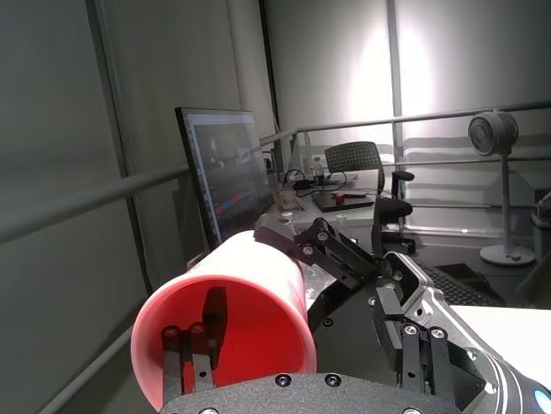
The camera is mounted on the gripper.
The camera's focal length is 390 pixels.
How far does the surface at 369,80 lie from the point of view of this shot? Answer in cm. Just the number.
291.0

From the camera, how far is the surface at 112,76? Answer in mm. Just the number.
1223

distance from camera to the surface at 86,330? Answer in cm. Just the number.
105.3

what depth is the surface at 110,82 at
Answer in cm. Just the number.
122.0

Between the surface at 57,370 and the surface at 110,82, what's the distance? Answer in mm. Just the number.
829

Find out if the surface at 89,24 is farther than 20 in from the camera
yes

